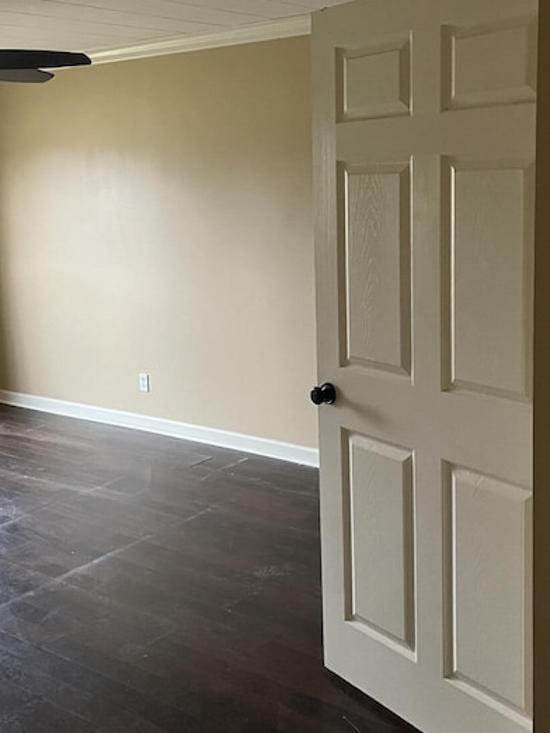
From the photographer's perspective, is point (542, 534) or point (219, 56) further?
point (219, 56)

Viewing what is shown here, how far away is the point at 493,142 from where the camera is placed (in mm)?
2207

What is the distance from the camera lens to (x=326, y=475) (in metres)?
2.90

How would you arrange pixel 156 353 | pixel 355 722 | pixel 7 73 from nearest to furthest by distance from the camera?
pixel 355 722 < pixel 7 73 < pixel 156 353

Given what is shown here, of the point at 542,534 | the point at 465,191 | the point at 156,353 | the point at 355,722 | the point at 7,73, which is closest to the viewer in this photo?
the point at 542,534

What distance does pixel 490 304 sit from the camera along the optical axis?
7.51 ft

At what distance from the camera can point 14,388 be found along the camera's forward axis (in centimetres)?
688

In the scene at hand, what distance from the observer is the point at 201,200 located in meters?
5.39

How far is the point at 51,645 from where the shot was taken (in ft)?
10.7

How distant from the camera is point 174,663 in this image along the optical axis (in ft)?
10.3

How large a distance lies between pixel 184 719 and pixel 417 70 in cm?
205

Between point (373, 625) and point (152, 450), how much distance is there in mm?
2979

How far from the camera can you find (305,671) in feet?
10.0

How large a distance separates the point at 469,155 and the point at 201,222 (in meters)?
3.32

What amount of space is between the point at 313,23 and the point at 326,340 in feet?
3.19

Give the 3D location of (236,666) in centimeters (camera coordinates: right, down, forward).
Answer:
(-13, 102, 311)

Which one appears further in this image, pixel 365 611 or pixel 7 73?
pixel 7 73

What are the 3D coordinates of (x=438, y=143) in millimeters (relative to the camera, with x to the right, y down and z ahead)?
(432, -588, 2329)

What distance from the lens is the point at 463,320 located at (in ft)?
7.73

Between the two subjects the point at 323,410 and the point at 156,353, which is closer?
the point at 323,410

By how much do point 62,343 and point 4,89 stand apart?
75.1 inches

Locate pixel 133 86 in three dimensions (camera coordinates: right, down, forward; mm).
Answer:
(-907, -1801, 5567)

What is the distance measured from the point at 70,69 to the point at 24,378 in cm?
237
